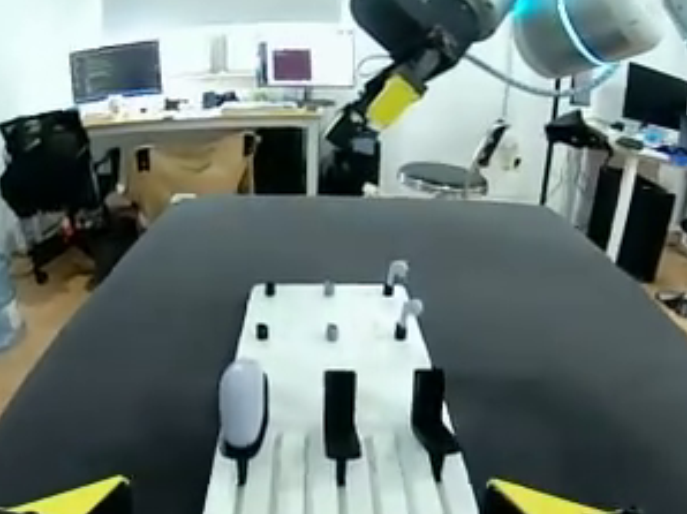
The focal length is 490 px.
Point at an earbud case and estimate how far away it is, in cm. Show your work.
Pixel: (243, 404)
Opposite edges: (244, 358), (244, 457)
Size in pixels = 457 - 358 = 99 px
Real size ~ 5.9 cm
Depth = focal length * real size / size in pixels = 490 * 5.9 / 99 = 29.2 cm
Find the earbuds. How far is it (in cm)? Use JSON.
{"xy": [397, 277], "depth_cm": 48.2}
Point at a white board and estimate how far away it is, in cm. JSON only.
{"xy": [280, 494], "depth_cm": 26.9}
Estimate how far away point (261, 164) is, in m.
2.507
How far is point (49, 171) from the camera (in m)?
1.854
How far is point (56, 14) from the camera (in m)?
2.436
